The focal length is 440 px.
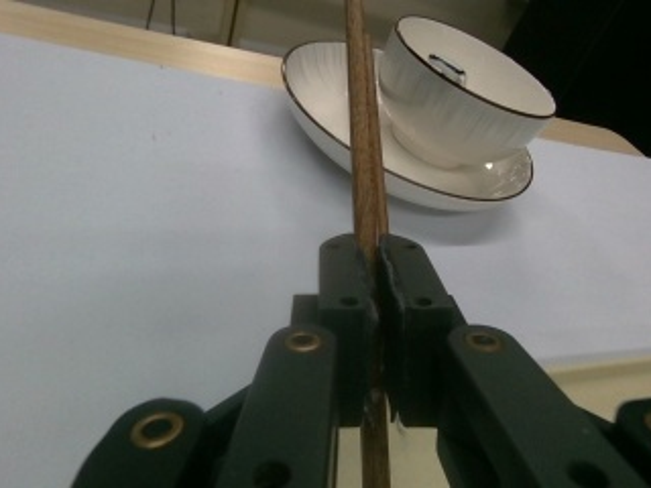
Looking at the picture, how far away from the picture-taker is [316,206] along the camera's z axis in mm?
242

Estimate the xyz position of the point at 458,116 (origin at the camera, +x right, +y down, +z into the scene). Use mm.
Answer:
(74, -70, 244)

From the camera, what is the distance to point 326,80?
1.064 feet

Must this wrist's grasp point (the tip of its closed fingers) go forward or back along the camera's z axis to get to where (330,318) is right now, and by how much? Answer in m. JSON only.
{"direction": "back", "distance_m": 0.036}

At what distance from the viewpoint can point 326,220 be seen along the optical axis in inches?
9.32

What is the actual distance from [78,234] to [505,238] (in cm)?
24.0

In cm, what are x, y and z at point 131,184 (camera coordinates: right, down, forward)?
(-9.1, -2.8, 20.7)

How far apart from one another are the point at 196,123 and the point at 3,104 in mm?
93

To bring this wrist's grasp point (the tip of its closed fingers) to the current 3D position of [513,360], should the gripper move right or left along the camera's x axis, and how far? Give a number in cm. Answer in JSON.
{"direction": "right", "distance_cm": 1.9}

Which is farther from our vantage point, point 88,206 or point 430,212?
point 430,212

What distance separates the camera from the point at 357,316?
77 mm

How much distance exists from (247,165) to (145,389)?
0.448 feet

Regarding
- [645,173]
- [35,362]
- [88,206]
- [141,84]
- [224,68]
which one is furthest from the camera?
[645,173]

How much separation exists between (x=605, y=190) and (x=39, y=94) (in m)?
0.435

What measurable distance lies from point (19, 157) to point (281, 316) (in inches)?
5.36

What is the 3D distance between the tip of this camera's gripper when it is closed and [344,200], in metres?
0.145

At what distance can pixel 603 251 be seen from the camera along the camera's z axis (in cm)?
31.6

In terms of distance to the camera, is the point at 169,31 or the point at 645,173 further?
the point at 169,31

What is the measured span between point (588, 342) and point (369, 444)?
206 mm

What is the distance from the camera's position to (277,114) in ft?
0.960

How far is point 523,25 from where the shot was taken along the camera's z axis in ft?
4.186

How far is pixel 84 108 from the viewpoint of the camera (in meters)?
0.232

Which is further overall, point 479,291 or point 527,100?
point 527,100

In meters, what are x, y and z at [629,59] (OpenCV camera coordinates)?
(0.764, -0.463, 1.100)

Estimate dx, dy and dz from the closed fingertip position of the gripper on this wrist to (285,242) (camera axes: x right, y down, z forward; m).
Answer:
(-0.029, -0.008, 0.101)

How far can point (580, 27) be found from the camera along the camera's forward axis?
1173mm

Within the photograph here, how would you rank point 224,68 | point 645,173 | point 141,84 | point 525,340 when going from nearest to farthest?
point 525,340
point 141,84
point 224,68
point 645,173
